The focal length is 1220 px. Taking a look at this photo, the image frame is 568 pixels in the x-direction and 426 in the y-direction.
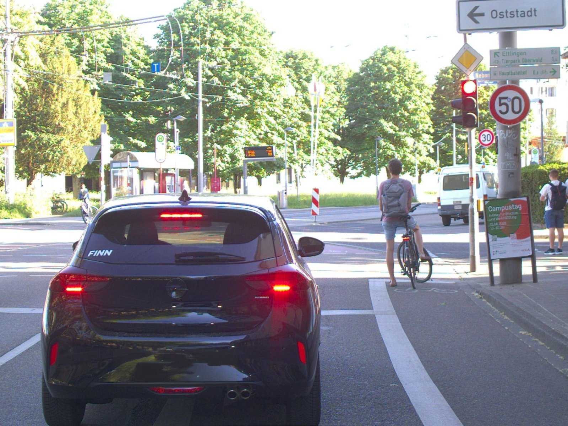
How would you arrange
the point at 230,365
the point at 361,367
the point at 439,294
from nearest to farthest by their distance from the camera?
the point at 230,365
the point at 361,367
the point at 439,294

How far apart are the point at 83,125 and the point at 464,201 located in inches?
1006

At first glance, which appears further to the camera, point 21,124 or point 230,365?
point 21,124

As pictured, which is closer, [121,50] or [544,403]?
[544,403]

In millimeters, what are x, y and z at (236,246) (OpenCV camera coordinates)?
(-282, 195, 7202)

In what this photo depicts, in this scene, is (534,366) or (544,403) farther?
(534,366)

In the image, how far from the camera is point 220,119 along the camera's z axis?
248 feet

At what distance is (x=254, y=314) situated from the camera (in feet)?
23.0

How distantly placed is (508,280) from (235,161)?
57.4m

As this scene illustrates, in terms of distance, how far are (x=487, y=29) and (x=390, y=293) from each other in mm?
4021

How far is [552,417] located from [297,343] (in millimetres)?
2176

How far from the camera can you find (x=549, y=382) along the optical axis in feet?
30.8

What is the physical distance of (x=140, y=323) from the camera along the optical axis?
23.0 feet

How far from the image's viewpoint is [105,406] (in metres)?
7.37

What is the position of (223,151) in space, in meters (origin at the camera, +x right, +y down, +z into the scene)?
(-3.76, -3.80, 76.07)

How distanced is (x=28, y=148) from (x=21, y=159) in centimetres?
905

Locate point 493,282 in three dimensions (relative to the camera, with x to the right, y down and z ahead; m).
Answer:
(3.23, 1.07, 18.79)

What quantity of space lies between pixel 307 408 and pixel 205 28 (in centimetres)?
6917

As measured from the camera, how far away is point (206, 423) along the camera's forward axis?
7.32 m

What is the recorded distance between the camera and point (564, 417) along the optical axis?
814cm

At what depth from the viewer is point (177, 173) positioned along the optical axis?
208 feet

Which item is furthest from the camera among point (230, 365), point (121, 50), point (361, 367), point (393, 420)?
point (121, 50)

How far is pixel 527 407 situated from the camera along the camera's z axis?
330 inches
